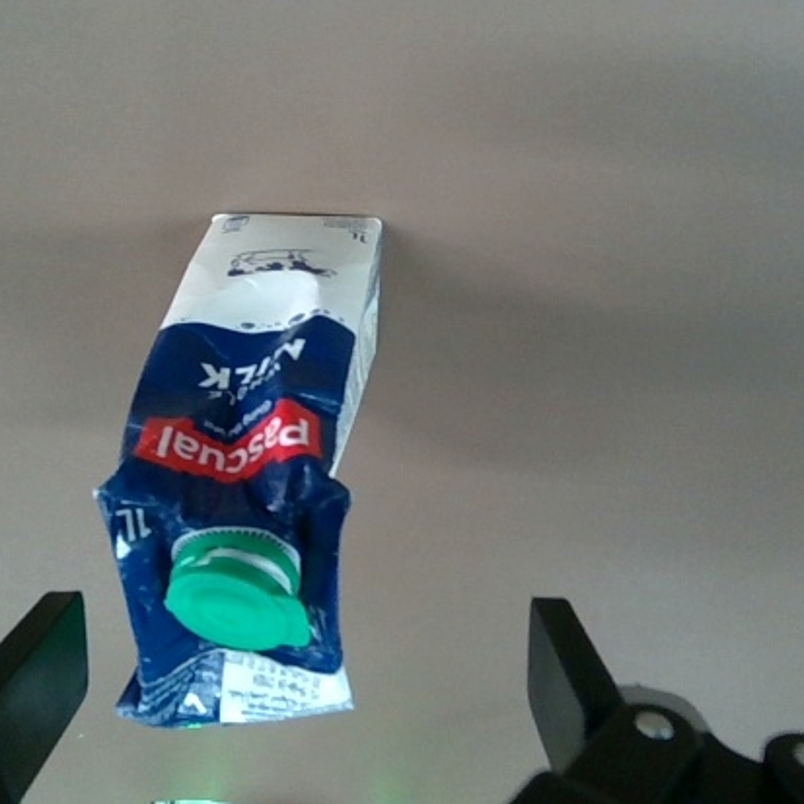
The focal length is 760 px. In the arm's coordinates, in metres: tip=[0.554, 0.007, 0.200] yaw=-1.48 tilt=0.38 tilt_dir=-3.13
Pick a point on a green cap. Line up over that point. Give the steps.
Green cap: pixel (232, 592)
Spot straight below the gripper: (318, 578)
Gap right in the picture ≈ -0.019 m
Gap up in the picture ≈ 0.001 m
Picture right, in the arm's axes = (cos(yaw), sin(yaw)) = (cos(-1.48), sin(-1.48)) = (0.091, -0.996)
Picture up, in the arm's axes = (-sin(yaw), cos(yaw)) = (0.996, 0.091)
Move = gap right · picture right + gap up · picture up = -0.019 · (0.091, -0.996) + 0.001 · (0.996, 0.091) = (-0.001, 0.019) m
New position = tip + move = (0.554, 0.007) + (-0.001, 0.019) = (0.553, 0.026) m
Length of the move = √((-0.001)² + 0.019²) = 0.019 m
Lined up to begin with (within 0.02 m)? 0.019 < 0.02, so yes
